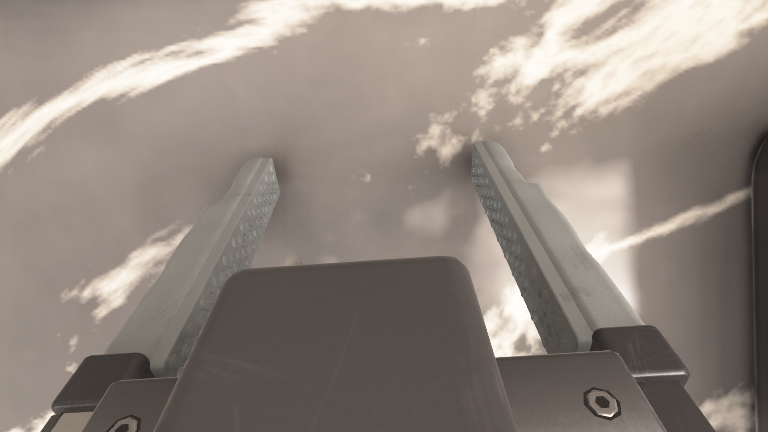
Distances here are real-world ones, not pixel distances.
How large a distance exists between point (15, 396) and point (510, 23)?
0.281m

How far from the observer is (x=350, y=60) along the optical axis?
6.90 inches

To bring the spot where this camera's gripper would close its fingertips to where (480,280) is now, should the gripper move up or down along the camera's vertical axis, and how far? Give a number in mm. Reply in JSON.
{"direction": "down", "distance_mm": 49}

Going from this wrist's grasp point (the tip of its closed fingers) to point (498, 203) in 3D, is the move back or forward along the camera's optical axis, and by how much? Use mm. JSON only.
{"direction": "back", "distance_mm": 40}

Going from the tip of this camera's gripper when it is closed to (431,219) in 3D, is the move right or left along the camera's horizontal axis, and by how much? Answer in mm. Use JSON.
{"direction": "right", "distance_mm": 25}

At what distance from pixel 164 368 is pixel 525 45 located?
17.4 centimetres

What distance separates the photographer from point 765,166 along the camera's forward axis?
0.541 ft

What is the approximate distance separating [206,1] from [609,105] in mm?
180

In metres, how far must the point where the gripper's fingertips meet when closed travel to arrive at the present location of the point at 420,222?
0.033

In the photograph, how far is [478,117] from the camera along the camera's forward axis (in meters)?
0.176

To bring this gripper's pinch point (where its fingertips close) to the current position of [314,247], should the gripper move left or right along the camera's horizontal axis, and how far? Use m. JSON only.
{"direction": "left", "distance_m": 0.027}

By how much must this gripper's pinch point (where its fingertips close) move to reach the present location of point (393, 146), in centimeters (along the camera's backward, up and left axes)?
(-1.0, 1.1, -0.9)

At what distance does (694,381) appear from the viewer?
0.593 feet

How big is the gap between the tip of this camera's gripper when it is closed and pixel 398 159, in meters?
0.016

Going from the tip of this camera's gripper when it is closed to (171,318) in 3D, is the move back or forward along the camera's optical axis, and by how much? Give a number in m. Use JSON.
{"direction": "back", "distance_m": 0.078}

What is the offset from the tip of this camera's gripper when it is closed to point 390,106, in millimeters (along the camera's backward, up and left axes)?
(-9, 28, -7)

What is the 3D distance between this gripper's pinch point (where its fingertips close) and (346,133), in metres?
0.023

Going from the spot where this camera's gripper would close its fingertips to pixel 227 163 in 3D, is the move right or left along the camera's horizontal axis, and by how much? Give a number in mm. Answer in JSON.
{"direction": "left", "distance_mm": 65}

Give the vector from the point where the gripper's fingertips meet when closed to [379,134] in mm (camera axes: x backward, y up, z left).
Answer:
(-10, 16, -2)

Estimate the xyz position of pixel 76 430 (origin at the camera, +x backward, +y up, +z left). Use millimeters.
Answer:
(-67, -36, 51)
